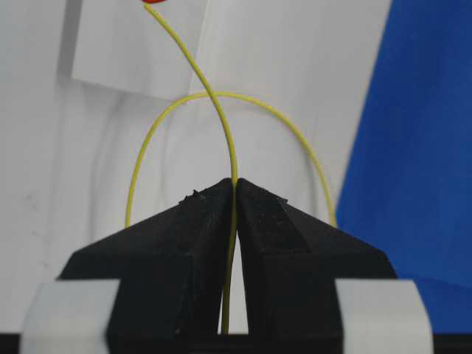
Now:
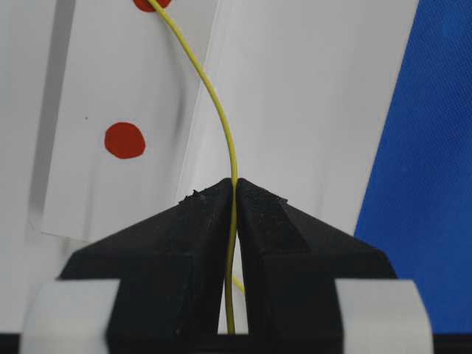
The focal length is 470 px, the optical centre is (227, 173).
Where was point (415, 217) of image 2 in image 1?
[422, 85]
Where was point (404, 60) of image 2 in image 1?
out of view
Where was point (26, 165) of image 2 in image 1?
[59, 29]
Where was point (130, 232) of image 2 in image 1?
on the gripper
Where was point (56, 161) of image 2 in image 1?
[88, 13]
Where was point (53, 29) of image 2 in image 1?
out of view
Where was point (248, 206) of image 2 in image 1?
on the gripper
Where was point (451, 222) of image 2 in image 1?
[456, 90]
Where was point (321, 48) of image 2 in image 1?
out of view
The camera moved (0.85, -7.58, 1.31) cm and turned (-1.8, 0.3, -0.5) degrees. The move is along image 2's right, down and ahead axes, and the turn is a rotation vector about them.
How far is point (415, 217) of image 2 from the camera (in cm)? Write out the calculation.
In image 1: (422, 85)
Lens distortion: small
Corrected for the turn = (422, 85) rotated by (1.8, -0.3, 0.5) degrees = (421, 72)
Disparity in y = 72 − 217 = -145 px
Pixels from centre = 72 − 173 = -101 px
Depth = (focal length × move down − pixels from centre × move ahead) ÷ disparity = (470 × (-7.58) − (-101) × 1.31) ÷ (-145) = (-3562.6 − (-132.31)) ÷ (-145) = -3430.29 ÷ (-145) = 23.7 cm
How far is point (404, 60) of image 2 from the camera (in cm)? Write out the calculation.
In image 1: out of view, so can't triangulate
Estimated depth ≈ 22.0 cm
